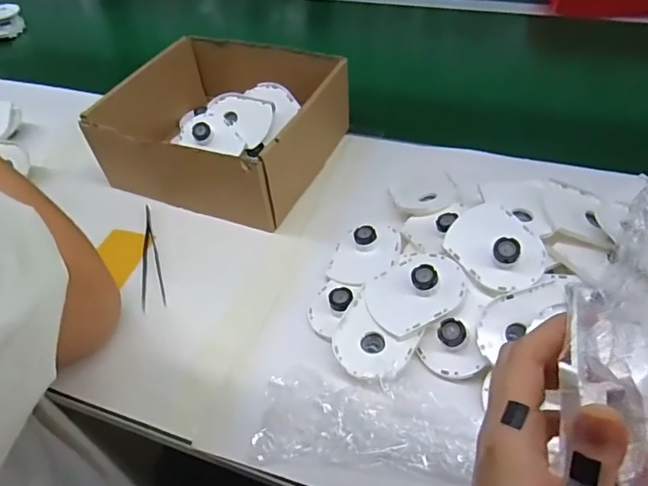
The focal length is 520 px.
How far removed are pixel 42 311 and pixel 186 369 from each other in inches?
5.56

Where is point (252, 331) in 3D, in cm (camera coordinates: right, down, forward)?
(-5.8, 7.3, 42.0)

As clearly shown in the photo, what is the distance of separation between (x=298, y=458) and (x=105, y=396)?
151 mm

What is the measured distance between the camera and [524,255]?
1.297 feet

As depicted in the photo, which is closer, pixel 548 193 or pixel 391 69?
pixel 548 193

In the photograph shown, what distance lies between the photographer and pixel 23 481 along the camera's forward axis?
39.3 centimetres

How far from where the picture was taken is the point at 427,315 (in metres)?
0.381

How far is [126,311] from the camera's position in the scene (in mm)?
438

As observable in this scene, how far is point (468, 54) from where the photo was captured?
1.811 meters

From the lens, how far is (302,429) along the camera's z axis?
349 mm

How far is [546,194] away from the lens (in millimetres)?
437

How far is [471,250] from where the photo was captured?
407mm

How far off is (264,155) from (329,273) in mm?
116

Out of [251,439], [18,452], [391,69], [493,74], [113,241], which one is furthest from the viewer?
[391,69]

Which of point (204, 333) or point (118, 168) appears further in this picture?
point (118, 168)

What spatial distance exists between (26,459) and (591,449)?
406 mm

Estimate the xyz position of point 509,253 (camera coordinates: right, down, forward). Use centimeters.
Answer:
(13.9, 0.8, 38.7)

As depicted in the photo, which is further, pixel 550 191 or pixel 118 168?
pixel 118 168

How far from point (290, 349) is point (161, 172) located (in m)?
0.227

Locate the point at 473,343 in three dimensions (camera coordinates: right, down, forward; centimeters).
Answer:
(10.6, 7.1, 36.6)

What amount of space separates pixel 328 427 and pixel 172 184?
288 millimetres

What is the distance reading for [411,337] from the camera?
378 millimetres

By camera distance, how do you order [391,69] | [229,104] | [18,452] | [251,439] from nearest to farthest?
[251,439], [18,452], [229,104], [391,69]
